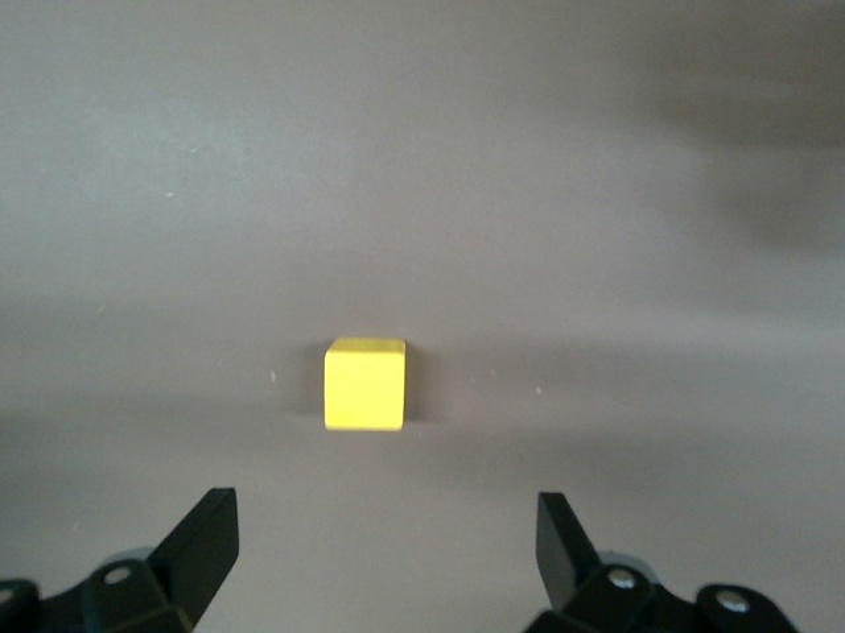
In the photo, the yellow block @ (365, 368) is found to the left of the gripper.
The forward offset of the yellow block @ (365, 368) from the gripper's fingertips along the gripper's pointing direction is 15.5 cm.
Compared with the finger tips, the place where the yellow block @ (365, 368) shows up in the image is higher.
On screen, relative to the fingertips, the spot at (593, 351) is higher.
